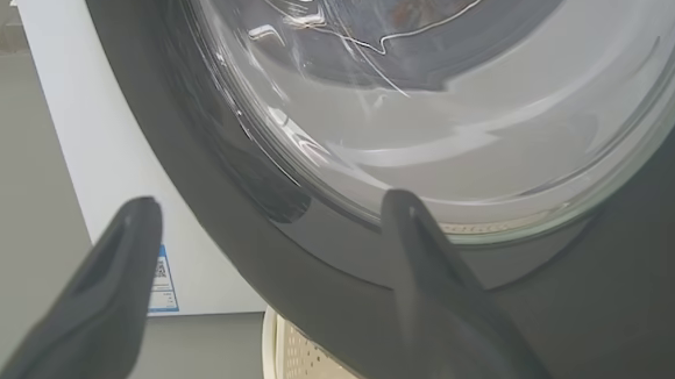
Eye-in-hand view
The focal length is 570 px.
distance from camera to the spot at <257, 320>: 66 cm.
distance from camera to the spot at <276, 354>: 47 cm.
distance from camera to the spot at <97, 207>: 54 cm.
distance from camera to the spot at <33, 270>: 73 cm.
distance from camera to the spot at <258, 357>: 63 cm.
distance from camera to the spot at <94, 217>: 55 cm.
